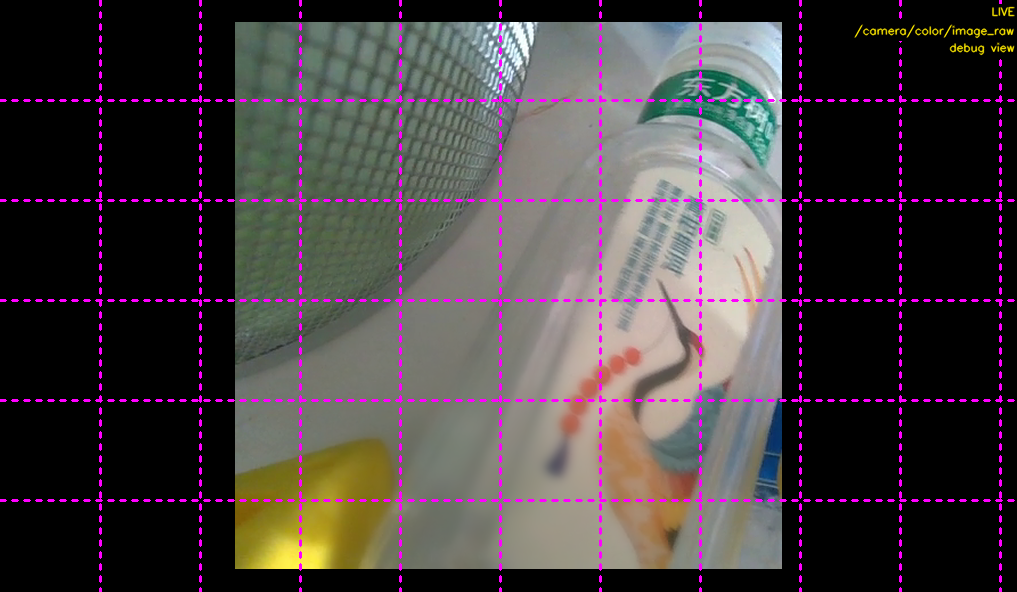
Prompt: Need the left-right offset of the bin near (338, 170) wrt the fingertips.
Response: Left by 3.5 cm

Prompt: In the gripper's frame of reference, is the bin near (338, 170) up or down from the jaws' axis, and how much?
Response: Up by 6.1 cm

